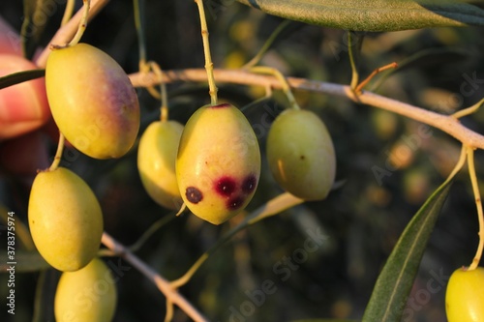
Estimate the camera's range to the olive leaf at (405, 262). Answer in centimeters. 20.8
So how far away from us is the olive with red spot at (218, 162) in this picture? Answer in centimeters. 17.5
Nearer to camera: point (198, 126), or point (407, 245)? point (198, 126)
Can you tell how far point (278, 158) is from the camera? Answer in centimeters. 21.0
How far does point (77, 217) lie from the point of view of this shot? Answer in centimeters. 19.0
